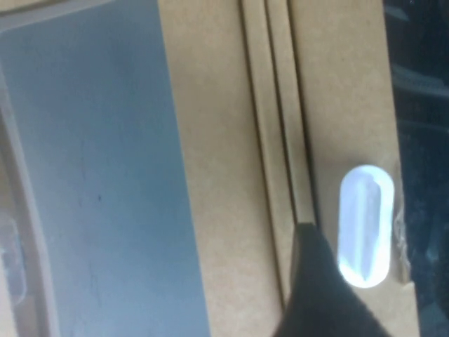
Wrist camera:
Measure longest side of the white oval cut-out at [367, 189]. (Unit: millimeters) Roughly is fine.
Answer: 40 millimetres
